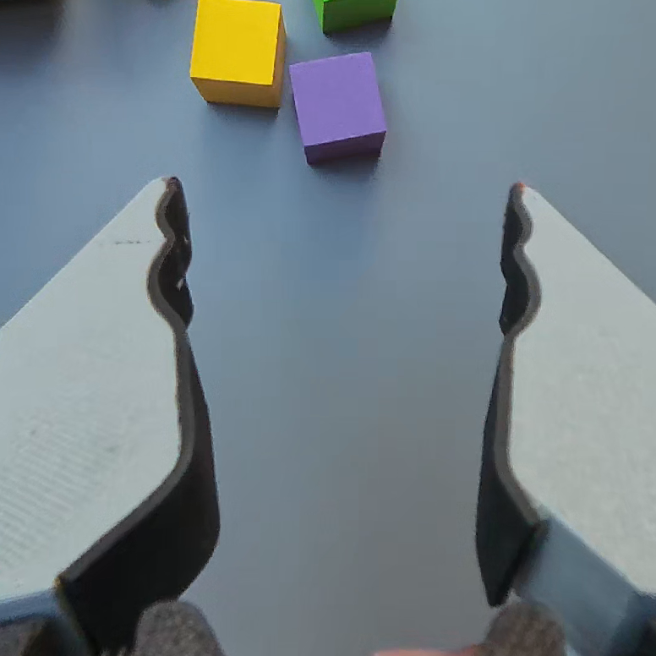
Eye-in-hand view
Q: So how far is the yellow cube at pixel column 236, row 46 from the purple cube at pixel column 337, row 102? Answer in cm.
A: ~3 cm
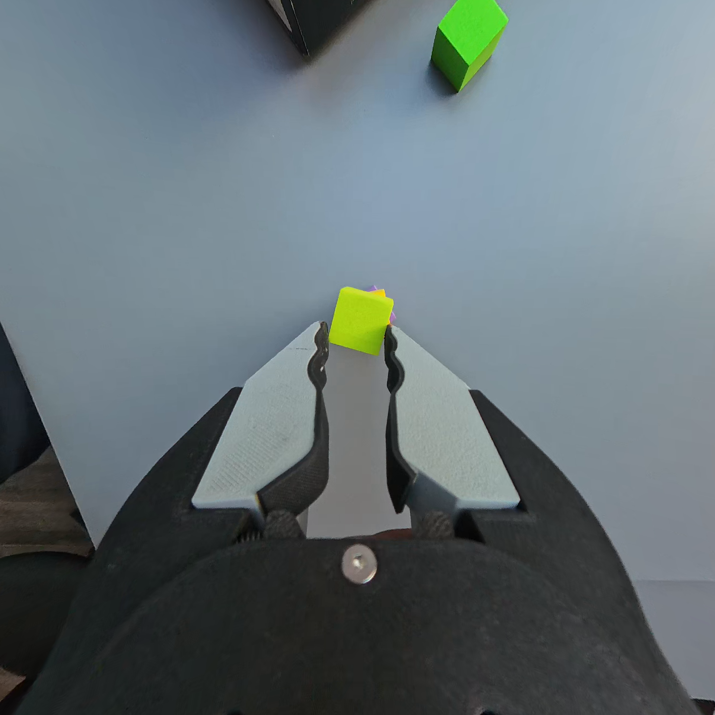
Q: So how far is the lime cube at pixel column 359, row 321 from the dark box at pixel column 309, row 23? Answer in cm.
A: ~15 cm
